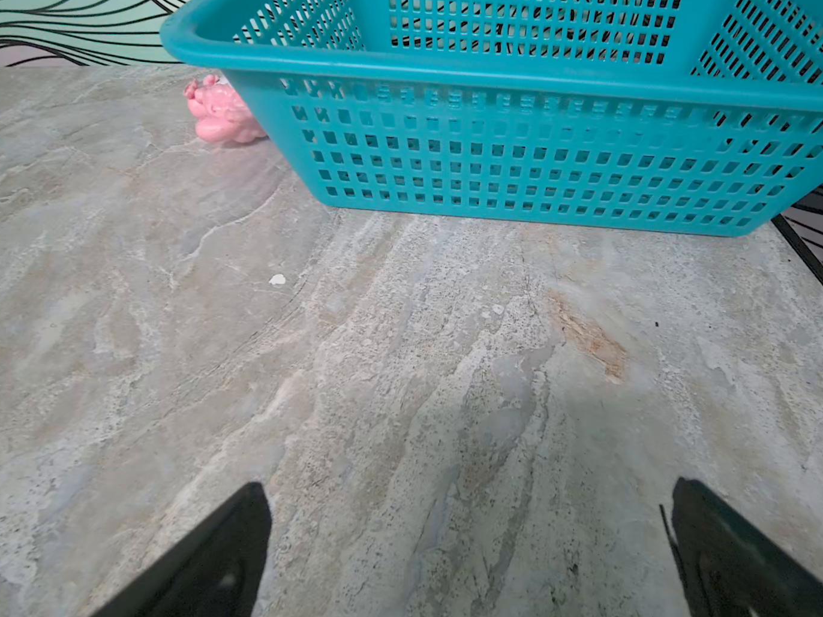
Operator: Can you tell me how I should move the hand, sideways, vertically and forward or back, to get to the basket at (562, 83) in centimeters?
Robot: right: 4.0 / up: 7.8 / forward: 11.0
